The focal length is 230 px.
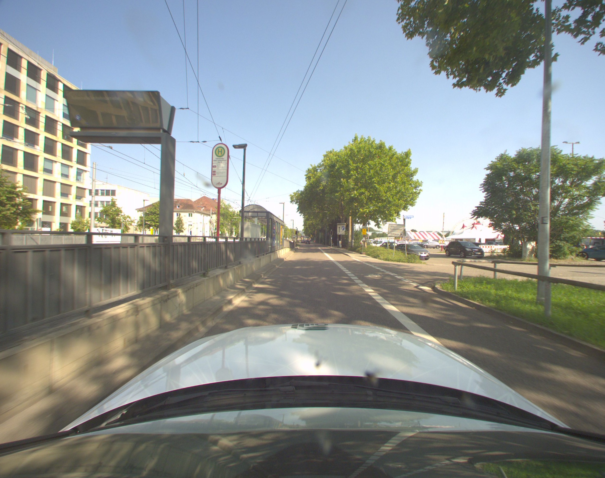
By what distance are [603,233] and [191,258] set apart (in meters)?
50.7

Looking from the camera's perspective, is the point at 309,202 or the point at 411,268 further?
the point at 309,202

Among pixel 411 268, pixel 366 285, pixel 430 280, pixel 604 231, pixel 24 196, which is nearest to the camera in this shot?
pixel 366 285

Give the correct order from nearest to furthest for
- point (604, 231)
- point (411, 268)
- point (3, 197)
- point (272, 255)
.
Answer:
1. point (411, 268)
2. point (272, 255)
3. point (3, 197)
4. point (604, 231)

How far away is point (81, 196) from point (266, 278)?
197 ft

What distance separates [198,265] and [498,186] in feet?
85.0

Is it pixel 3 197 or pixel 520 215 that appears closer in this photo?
pixel 520 215

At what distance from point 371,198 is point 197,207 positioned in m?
69.9

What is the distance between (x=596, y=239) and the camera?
105 ft

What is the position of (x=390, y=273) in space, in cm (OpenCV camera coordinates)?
(358, 151, 971)

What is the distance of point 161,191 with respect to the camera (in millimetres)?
4078

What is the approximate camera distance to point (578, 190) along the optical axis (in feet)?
53.0

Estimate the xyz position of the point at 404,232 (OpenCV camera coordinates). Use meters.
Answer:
(7.65, -0.37, 17.78)

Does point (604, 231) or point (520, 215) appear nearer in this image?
point (520, 215)

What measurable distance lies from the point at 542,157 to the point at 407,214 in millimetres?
13179

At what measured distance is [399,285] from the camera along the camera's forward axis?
7.16m

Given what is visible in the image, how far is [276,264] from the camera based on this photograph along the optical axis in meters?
13.0

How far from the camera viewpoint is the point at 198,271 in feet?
16.7

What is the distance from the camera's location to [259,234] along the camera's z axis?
12.7 meters

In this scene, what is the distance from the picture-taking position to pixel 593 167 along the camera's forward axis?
16.6 m

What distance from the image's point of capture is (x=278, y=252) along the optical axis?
17.1m

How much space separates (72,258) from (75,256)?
0.66ft

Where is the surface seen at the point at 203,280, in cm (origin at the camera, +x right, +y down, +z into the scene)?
(-227, 93, 500)
